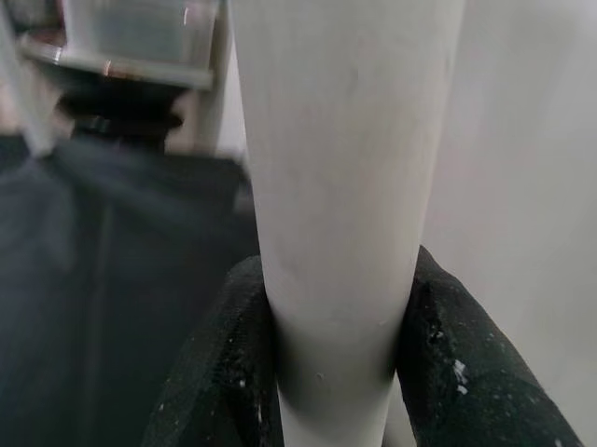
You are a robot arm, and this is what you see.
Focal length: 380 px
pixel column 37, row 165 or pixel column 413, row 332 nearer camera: Pixel column 413, row 332.
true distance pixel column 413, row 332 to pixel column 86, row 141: 72.6 cm.
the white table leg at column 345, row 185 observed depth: 5.5 cm.
